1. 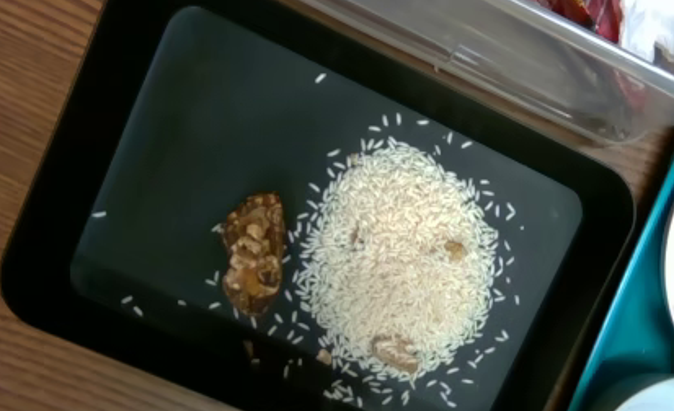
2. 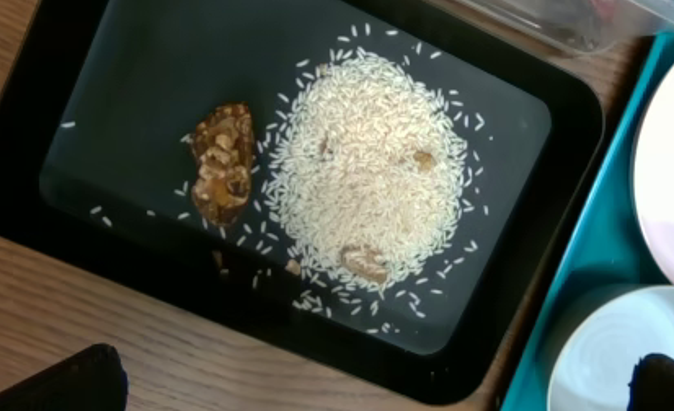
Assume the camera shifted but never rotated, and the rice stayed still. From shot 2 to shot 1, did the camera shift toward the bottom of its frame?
no
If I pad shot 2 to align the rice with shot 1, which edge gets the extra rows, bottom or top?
top
